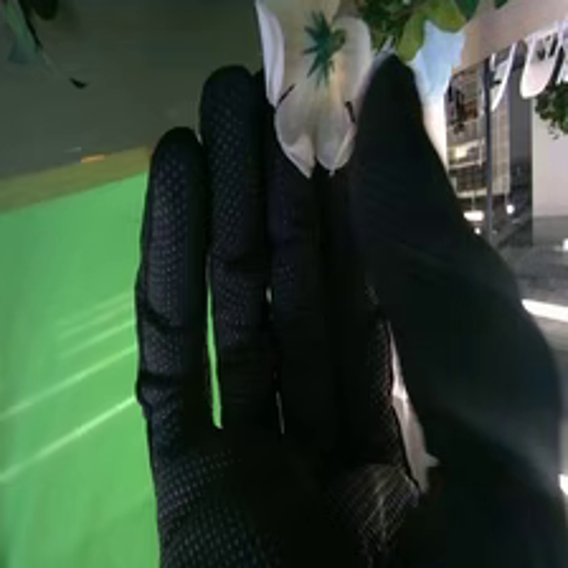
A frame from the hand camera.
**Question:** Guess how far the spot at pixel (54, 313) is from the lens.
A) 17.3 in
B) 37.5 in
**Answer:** B) 37.5 in

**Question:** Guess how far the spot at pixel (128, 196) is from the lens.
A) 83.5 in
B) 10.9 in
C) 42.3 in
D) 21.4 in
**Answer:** C) 42.3 in

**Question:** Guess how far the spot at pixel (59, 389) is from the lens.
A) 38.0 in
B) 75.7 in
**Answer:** A) 38.0 in

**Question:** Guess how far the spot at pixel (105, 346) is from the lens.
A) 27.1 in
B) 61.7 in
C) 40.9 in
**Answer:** C) 40.9 in

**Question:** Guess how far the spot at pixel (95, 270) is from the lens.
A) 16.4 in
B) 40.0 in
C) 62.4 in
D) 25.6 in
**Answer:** B) 40.0 in

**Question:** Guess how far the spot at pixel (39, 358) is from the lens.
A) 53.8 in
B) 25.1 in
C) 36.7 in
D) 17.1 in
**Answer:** C) 36.7 in

